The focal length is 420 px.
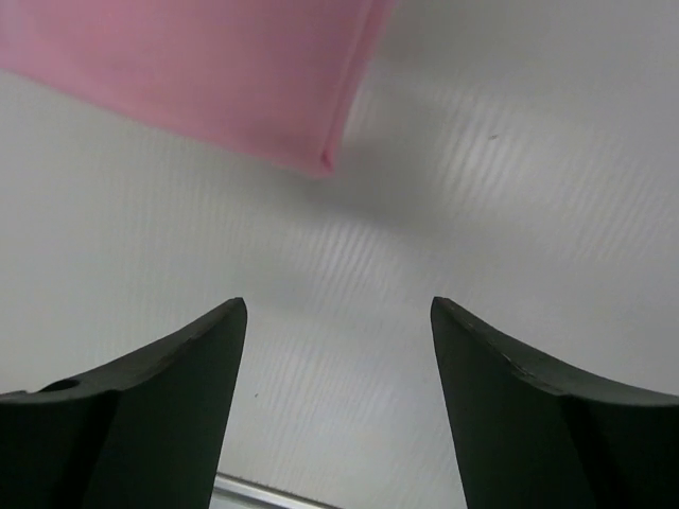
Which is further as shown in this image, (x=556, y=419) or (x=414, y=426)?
(x=414, y=426)

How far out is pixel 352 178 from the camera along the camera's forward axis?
0.673 ft

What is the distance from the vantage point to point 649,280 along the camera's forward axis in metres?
0.21

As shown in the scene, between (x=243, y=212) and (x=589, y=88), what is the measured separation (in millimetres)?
172

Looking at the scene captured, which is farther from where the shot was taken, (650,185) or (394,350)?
(394,350)

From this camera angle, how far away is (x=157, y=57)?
18.6 centimetres

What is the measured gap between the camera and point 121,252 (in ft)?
0.75

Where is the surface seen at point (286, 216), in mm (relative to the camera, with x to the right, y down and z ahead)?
(-27, -22, 215)

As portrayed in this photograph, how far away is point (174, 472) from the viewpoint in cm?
8.9

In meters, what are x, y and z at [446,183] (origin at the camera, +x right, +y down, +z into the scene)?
(0.052, -0.036, 0.201)

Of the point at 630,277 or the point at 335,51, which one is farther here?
the point at 630,277

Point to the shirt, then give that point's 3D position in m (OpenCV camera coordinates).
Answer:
[211,74], at (-0.058, -0.084, 0.188)

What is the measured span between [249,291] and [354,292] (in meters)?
0.06

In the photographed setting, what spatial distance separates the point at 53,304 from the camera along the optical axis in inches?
9.54

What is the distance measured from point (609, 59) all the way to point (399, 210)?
0.11 metres

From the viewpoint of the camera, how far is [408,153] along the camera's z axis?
19.8 centimetres

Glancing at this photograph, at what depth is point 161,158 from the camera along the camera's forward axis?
0.684ft

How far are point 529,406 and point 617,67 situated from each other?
172mm
